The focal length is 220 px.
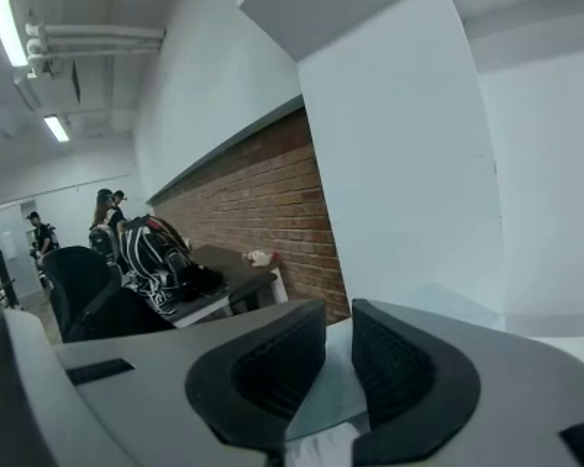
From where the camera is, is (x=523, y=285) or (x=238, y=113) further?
(x=238, y=113)

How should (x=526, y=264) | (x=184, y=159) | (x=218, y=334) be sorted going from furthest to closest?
1. (x=184, y=159)
2. (x=526, y=264)
3. (x=218, y=334)

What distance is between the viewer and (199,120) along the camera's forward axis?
47.03 inches

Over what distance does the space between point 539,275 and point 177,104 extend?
85.06 inches

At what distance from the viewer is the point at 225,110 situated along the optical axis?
3.081ft

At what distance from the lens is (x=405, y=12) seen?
250 millimetres

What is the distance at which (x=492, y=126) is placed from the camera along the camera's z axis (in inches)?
13.22

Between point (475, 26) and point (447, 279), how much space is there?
613 mm

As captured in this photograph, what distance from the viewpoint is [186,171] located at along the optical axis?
5.623ft

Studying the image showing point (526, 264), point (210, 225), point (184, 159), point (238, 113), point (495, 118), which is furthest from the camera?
point (210, 225)

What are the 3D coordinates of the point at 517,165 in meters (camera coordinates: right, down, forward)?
(0.514, -0.136, 0.325)

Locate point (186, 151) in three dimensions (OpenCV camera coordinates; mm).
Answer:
(-783, -559, 1501)

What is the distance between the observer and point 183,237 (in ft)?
9.647

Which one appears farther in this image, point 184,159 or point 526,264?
point 184,159

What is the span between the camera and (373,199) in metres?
0.468

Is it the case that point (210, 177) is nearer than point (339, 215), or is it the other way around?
point (339, 215)

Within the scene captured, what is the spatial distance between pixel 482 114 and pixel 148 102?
3307 mm

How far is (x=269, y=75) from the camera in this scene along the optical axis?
0.655 m

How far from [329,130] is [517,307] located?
72.8 cm

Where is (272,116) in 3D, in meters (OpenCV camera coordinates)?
(-0.089, -0.435, 0.764)

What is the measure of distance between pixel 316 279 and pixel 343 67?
892mm

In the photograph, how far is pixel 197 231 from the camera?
2284 mm

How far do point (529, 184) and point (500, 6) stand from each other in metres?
0.442
